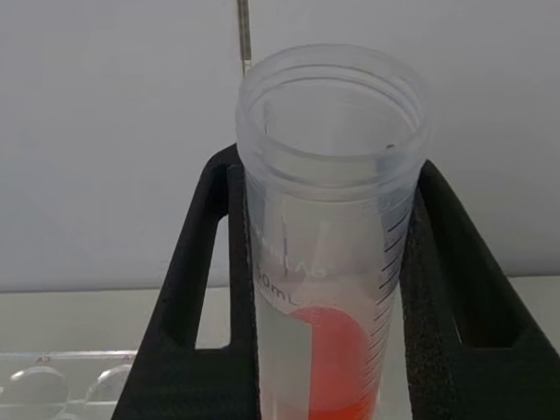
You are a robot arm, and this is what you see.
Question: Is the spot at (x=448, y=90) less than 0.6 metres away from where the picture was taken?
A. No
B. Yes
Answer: B

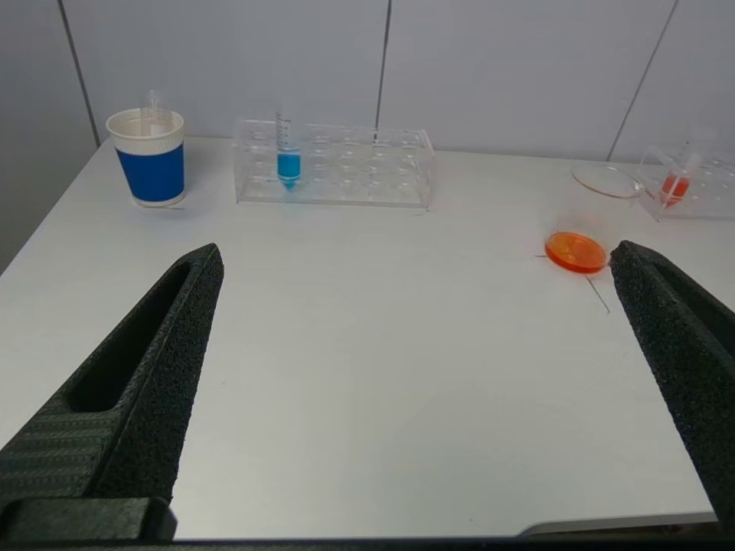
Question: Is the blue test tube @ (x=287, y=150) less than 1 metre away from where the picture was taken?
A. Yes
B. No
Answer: A

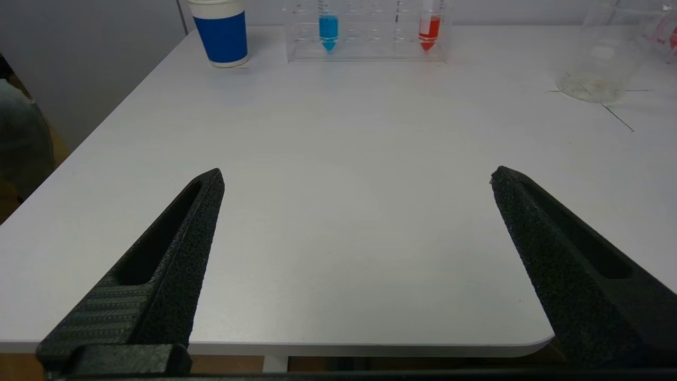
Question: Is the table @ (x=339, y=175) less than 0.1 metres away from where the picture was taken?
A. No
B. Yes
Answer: A

